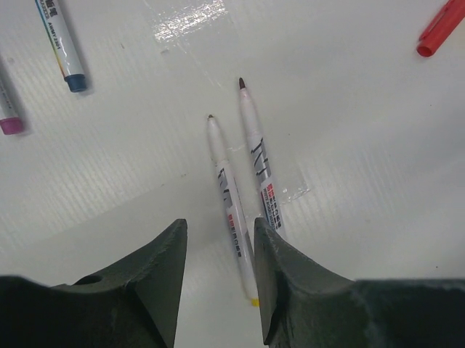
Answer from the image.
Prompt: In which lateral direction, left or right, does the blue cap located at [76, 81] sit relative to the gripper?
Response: Left

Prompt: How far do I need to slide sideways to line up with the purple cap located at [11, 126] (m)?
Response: Left by 0.115 meters

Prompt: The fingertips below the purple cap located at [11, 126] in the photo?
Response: Yes

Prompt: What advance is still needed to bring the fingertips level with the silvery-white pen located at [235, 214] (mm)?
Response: About 22 millimeters

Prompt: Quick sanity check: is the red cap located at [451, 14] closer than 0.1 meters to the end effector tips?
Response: No

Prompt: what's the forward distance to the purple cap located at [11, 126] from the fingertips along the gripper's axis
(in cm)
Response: About 4.4 centimeters

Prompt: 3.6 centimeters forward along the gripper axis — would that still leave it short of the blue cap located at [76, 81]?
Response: Yes

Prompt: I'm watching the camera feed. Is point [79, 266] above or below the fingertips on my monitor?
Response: Below

